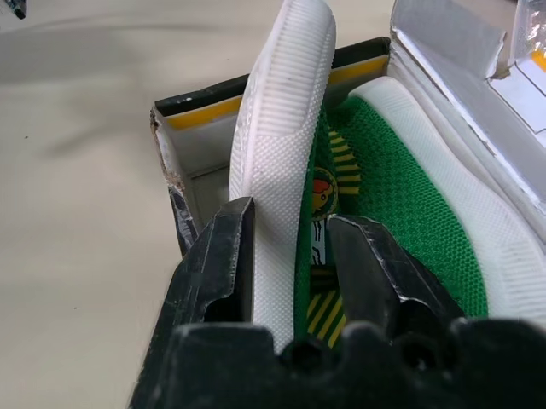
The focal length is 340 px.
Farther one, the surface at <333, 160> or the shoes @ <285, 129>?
The surface at <333, 160>.
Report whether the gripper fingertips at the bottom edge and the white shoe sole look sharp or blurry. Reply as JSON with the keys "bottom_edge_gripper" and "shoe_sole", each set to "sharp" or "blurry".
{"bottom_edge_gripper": "blurry", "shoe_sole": "sharp"}
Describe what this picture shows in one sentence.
A black robotic gripper holds a green shoe with a white sole at an open cardboard box, with another green and white shoe beside it on a pale surface.
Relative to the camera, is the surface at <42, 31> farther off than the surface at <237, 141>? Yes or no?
Yes.
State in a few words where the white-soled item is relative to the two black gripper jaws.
Between the two jaws
